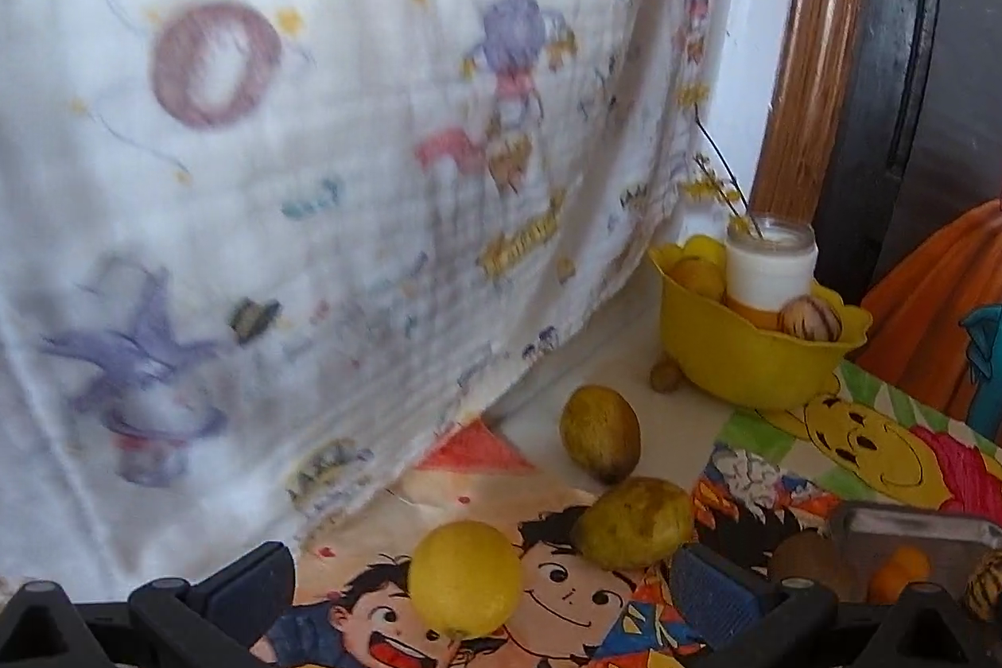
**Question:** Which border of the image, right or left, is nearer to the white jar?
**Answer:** right

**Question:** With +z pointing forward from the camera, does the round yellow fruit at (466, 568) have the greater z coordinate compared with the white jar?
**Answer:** no

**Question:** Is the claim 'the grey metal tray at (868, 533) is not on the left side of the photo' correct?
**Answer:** yes

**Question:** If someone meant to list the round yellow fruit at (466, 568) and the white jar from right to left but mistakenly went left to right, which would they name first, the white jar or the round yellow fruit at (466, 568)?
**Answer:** the round yellow fruit

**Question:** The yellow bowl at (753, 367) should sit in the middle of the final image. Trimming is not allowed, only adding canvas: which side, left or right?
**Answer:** right

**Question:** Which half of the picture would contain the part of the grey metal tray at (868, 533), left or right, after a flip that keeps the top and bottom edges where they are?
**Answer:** left

